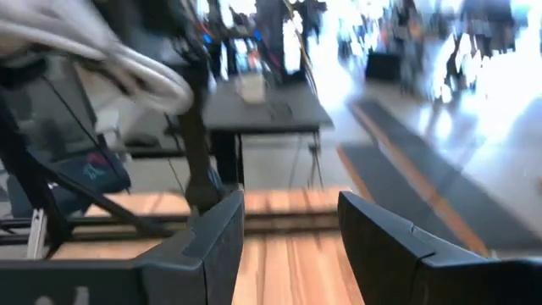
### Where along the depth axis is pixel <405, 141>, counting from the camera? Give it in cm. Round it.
Around 312 cm.

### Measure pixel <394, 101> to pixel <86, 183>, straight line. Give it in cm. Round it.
That's roughly 424 cm.

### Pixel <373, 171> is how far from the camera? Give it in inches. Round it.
Maybe 102 in.

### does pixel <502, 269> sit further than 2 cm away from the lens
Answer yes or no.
yes

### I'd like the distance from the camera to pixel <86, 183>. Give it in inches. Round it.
Its depth is about 55 in.

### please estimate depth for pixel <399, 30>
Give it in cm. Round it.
Roughly 474 cm.

